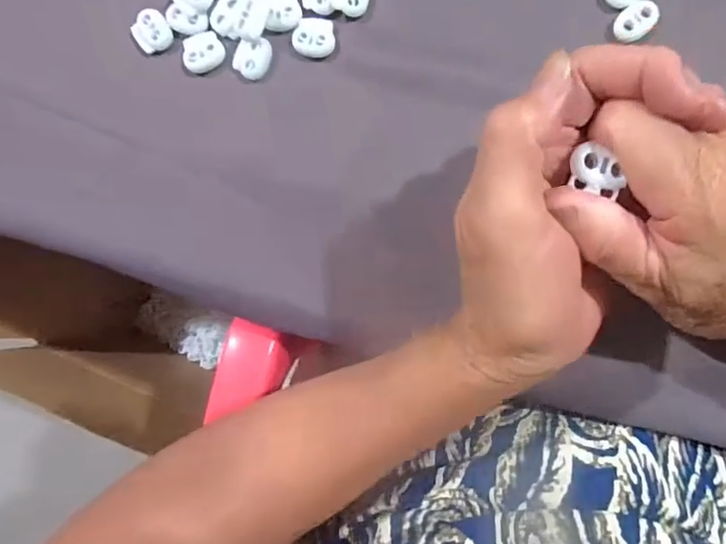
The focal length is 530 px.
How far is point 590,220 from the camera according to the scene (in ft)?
0.55

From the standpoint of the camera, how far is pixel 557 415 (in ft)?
0.88

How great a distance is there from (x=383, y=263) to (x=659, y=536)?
0.590 feet

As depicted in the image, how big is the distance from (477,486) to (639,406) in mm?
91

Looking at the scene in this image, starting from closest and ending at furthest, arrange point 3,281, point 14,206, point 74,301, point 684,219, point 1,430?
point 684,219 → point 14,206 → point 3,281 → point 74,301 → point 1,430

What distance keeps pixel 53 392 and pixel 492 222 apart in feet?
2.18

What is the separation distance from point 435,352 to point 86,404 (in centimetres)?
61.9

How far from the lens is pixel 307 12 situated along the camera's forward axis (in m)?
0.28

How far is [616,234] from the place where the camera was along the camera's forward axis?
16.7 centimetres

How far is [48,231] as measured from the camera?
2.045 ft

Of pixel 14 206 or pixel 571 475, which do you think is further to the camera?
pixel 14 206

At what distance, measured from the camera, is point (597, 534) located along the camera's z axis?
21.8 centimetres

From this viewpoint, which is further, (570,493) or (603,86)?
(570,493)

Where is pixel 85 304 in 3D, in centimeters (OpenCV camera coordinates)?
(-35.6, 4.4, 77.3)

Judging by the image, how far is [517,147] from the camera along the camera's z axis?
0.16m

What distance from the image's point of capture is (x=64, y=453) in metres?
1.55

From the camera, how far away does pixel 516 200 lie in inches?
6.23

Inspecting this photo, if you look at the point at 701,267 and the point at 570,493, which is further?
the point at 570,493

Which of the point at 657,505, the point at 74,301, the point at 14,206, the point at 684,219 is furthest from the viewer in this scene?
the point at 74,301

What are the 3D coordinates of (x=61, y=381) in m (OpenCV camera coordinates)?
(-0.347, 0.130, 0.697)

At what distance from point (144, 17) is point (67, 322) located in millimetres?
564

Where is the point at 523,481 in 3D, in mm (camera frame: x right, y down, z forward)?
(79, 102, 246)

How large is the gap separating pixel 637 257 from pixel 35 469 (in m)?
1.66
